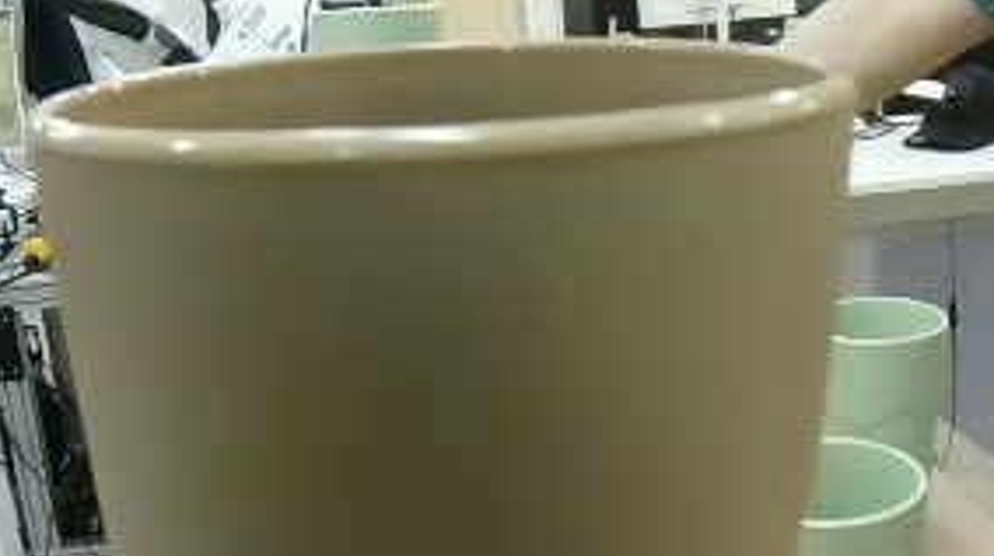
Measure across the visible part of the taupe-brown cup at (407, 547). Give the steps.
Real size ≈ 5.8 cm
Edges: (117, 547), (792, 547)
Size in pixels = 792 - 117 = 675 px
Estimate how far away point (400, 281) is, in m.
0.082
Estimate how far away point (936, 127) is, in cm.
202.2
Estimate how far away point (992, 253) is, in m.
4.070
